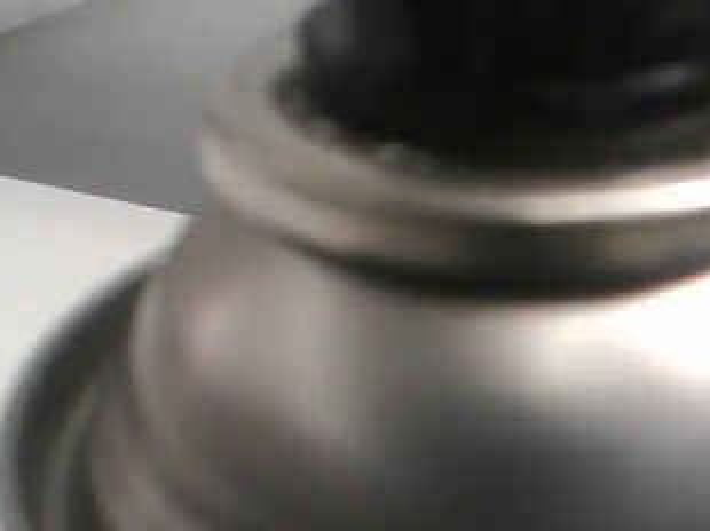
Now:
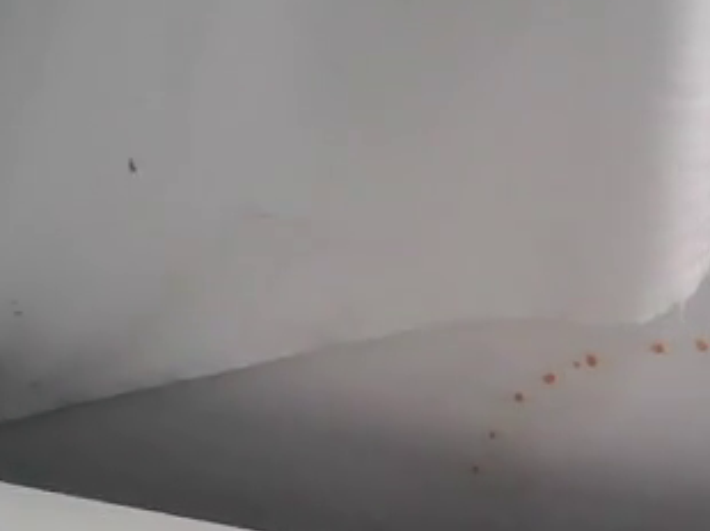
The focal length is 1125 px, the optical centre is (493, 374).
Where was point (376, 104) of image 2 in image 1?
out of view
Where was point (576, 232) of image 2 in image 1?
out of view
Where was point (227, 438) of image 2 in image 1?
[122, 122]
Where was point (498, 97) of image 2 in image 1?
out of view
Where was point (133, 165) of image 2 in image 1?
out of view
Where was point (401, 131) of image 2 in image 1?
out of view
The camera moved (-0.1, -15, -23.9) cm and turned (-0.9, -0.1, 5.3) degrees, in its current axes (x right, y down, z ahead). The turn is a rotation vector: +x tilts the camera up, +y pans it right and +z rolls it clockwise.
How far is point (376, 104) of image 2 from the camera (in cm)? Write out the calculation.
Same point in image 1: out of view, so can't triangulate
Depth ~ 54.7 cm
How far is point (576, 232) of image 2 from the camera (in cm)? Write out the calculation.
Same point in image 1: out of view, so can't triangulate
Depth ~ 53.3 cm
